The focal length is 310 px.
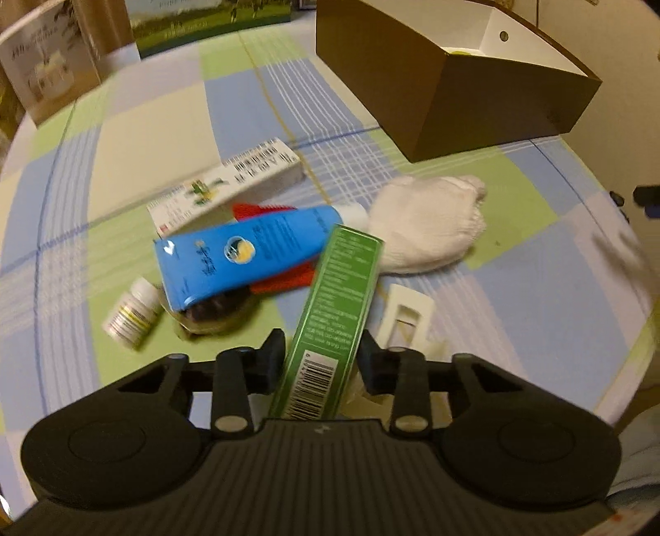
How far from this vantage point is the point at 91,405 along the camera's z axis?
0.179 feet

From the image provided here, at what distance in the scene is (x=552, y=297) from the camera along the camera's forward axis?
0.215 meters

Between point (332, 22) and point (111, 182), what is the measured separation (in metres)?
0.304

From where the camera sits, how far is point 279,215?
0.198 meters

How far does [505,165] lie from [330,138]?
0.195m

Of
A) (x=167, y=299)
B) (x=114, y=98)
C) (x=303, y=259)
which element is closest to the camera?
(x=167, y=299)

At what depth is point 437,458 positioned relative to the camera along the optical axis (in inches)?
1.94

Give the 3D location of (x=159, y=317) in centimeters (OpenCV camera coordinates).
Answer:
(-11.6, 3.9, 19.5)

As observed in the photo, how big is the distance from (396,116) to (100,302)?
0.307 m

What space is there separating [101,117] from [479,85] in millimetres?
440

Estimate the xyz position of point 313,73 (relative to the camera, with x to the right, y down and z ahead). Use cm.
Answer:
(-1.2, -24.1, 34.1)

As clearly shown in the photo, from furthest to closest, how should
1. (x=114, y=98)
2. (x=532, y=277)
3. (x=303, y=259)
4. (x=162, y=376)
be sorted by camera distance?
(x=114, y=98), (x=532, y=277), (x=303, y=259), (x=162, y=376)

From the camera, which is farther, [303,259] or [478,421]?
[303,259]

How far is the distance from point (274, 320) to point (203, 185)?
0.385ft

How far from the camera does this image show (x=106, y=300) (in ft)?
0.652

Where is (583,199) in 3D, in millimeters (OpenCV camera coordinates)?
(323, -78, 275)

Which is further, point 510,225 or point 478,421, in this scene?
point 510,225

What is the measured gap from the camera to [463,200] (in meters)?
0.179

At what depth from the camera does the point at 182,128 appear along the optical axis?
0.285 metres

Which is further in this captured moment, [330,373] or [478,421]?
[330,373]

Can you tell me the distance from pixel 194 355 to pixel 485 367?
0.568ft

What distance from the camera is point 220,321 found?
0.554 feet

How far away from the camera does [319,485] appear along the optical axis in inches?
1.71
